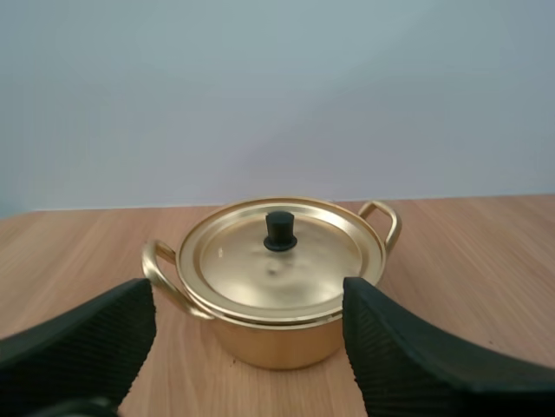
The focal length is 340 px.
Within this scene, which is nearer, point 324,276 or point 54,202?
point 324,276

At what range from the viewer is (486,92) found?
1.473ft

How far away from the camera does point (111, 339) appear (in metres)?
0.091

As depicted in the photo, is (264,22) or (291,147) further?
(291,147)

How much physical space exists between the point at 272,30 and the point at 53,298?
373 mm

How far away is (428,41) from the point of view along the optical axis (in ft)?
1.357

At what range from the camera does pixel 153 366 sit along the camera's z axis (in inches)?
10.26

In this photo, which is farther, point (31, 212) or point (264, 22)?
point (31, 212)

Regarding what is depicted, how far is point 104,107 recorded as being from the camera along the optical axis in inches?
16.67

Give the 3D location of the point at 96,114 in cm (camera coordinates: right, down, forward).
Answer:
(-23.8, -11.9, 42.6)

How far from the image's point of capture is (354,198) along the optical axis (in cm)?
51.1

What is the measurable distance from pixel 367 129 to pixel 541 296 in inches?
10.76

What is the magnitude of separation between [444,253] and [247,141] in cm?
28.4

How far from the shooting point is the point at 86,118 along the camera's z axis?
428 mm

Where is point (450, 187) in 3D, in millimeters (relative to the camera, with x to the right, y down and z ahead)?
(255, -31, 512)

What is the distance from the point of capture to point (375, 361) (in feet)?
0.273

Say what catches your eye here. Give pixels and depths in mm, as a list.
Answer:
- round brass-coloured metal pot (277, 300): 227 mm

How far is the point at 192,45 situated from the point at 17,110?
23.6 centimetres
